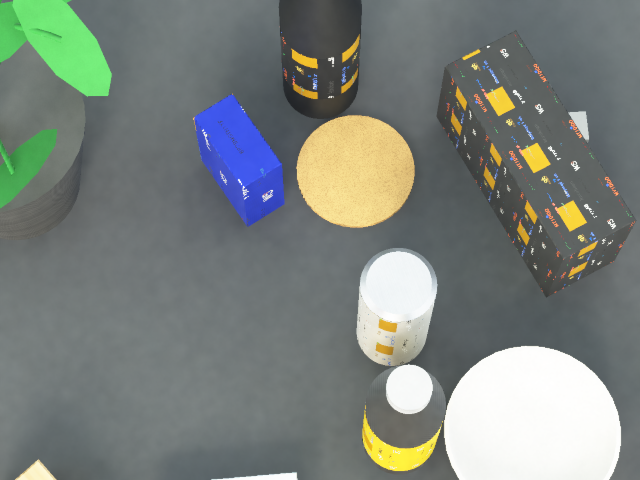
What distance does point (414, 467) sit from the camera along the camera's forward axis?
4.050ft

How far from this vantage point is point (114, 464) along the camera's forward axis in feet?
4.114

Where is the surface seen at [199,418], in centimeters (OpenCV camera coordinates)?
(-9.0, 13.3, 126.5)

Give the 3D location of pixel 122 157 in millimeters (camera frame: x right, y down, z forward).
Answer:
(-155, -65, 1330)

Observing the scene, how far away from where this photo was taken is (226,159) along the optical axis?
48.53 inches

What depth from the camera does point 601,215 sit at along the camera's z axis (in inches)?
47.59

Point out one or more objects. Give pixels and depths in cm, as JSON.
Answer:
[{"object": "bottle", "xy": [402, 419], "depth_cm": 112.0}, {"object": "can", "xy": [395, 306], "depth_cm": 115.2}]

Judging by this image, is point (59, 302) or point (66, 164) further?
point (59, 302)

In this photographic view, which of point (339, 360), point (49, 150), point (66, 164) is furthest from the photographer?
point (339, 360)

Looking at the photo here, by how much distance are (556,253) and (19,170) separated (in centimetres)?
38.2

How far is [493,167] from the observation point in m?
1.255

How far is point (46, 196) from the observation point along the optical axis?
120.1cm

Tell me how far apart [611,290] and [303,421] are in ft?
0.841

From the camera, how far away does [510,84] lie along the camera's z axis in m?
1.240

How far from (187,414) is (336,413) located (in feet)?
0.366

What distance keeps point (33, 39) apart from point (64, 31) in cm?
2.2

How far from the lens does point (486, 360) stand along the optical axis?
1.240 metres

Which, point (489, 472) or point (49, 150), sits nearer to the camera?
point (49, 150)
